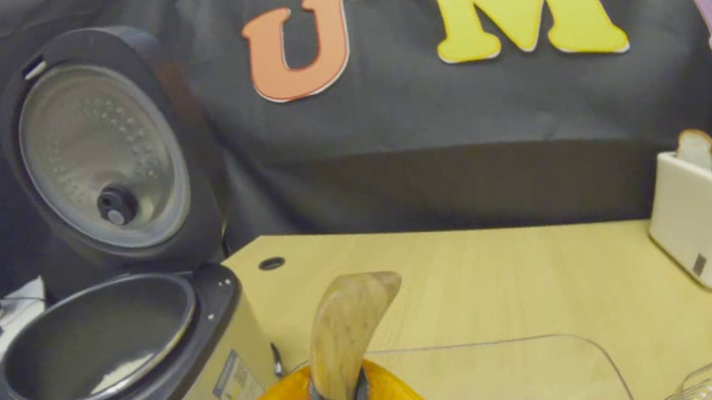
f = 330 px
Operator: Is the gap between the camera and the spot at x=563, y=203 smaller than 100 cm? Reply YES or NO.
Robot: YES
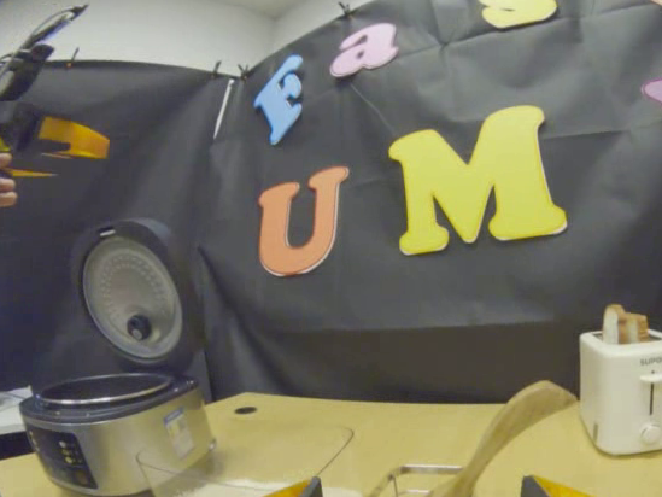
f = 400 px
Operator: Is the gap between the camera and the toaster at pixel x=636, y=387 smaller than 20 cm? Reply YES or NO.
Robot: NO
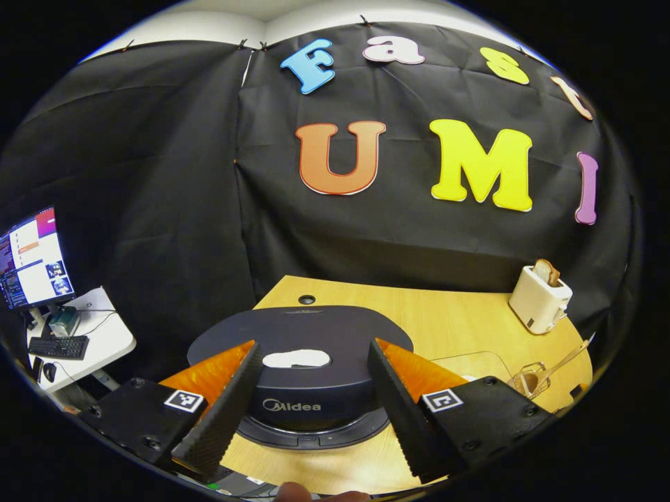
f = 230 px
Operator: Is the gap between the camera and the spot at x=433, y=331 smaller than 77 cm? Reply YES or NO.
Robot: YES
